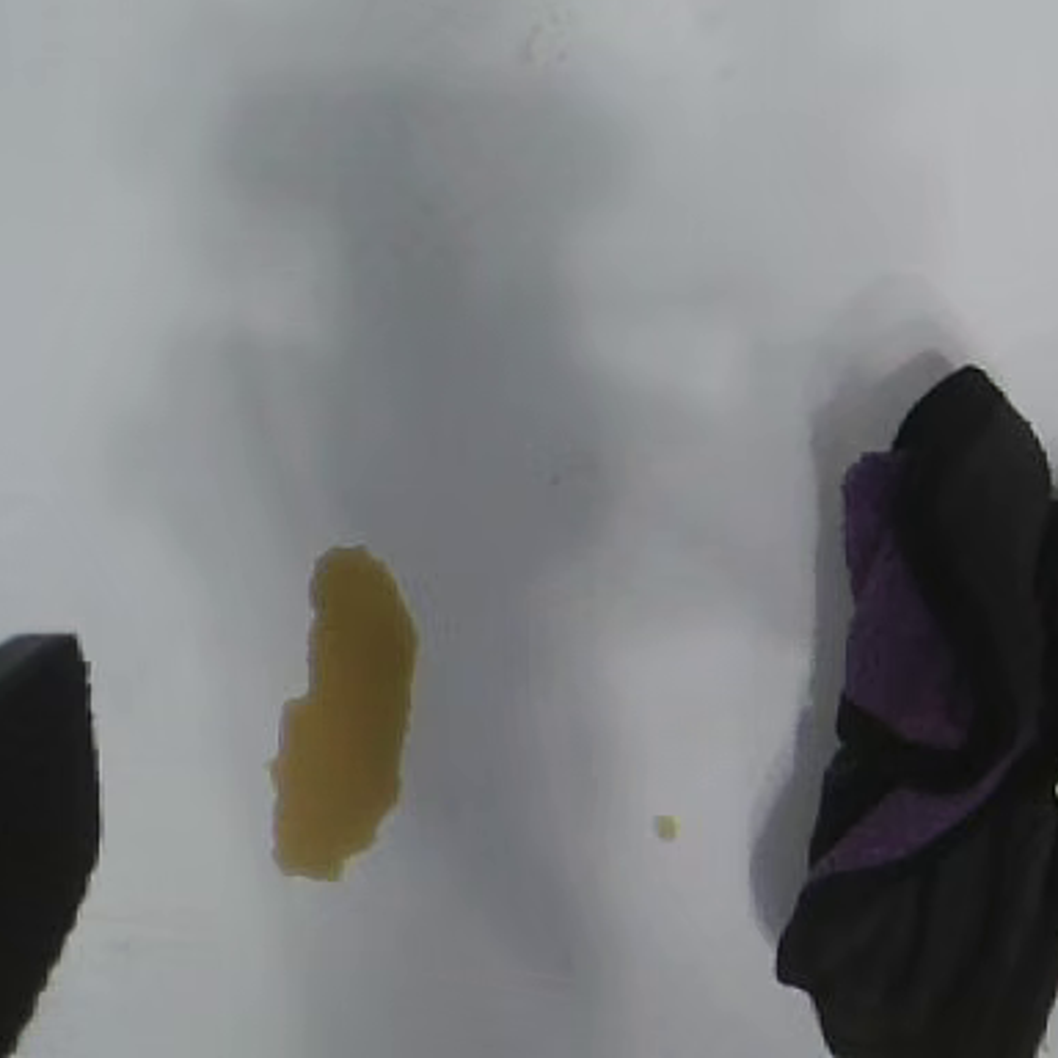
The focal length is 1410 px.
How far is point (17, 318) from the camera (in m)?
0.376
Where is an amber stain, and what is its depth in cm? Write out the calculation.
Position in the image: (348, 712)
Edges: (320, 881), (369, 551)
Apparent span = √((369 - 320)² + (881 - 551)²) = 334 px
Physical span ≈ 7.7 cm
Depth = focal length · physical span / apparent span = 1410 · 7.7 / 334 = 32.5 cm
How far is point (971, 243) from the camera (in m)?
0.280
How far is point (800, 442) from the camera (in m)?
0.291
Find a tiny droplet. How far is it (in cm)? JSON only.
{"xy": [665, 827], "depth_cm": 29.8}
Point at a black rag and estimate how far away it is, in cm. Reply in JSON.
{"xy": [962, 728], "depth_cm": 24.1}
